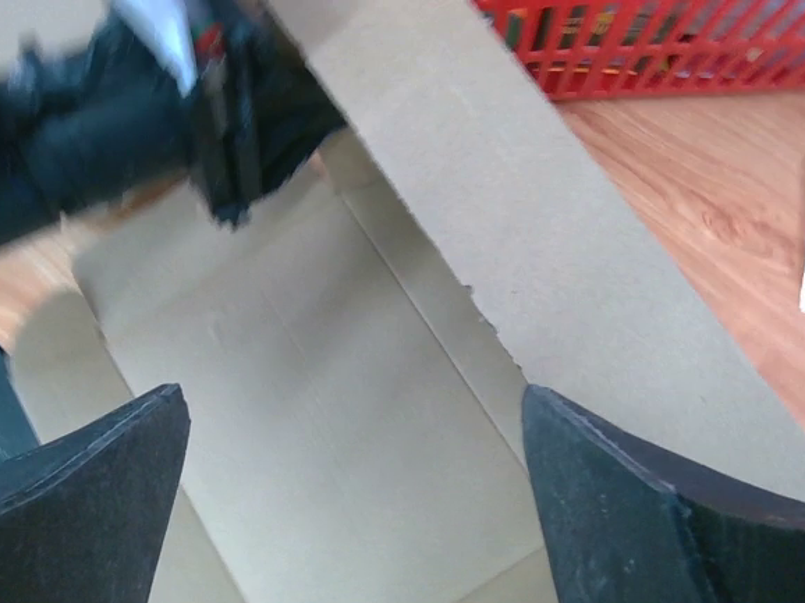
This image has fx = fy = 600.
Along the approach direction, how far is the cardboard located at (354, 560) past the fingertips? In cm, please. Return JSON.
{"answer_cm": 4.1}
